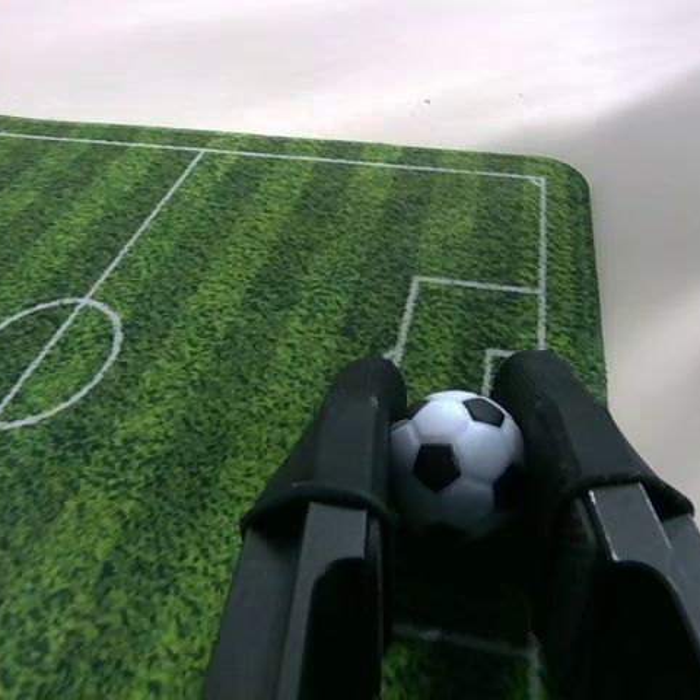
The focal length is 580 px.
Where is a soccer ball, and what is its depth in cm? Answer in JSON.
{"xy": [454, 460], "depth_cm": 7.5}
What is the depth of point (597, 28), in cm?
26.0
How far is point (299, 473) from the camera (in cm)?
6.6
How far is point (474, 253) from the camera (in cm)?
15.0
